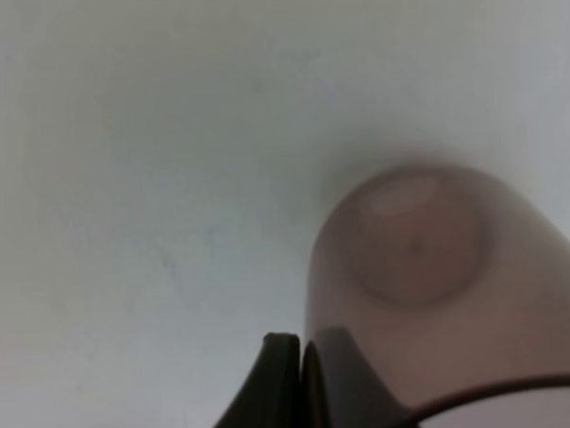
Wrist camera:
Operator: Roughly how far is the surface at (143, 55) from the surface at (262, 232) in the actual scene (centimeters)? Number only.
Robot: 6.9
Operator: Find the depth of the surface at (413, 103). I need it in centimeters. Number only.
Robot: 17.5
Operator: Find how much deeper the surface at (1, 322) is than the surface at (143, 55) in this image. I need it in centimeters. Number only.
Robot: 5.1
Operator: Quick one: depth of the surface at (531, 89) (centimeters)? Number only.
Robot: 17.1
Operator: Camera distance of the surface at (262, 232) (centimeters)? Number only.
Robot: 19.9
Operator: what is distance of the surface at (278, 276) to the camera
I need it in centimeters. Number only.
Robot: 20.6
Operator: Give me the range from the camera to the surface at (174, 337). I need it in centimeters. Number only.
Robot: 22.2
